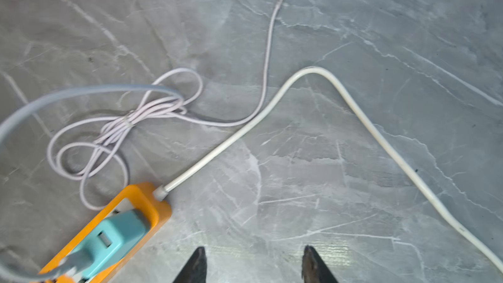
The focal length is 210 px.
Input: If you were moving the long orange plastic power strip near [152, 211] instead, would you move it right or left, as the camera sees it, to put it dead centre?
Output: Right
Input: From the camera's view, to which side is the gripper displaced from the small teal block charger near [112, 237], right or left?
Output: Right
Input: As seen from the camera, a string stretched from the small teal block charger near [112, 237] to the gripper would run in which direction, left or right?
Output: Right
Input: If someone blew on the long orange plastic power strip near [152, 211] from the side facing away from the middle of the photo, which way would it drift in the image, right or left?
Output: Right
